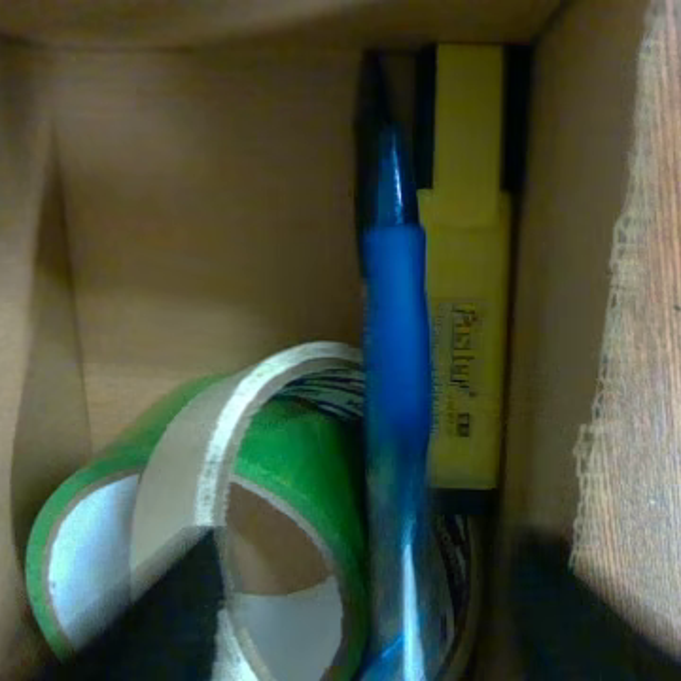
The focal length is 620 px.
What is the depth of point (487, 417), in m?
0.153
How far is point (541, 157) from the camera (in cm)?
12.6
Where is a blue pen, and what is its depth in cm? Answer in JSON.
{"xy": [405, 579], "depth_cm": 13.6}
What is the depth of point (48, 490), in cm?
18.4
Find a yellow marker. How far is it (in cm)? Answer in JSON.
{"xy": [464, 205], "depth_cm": 14.4}
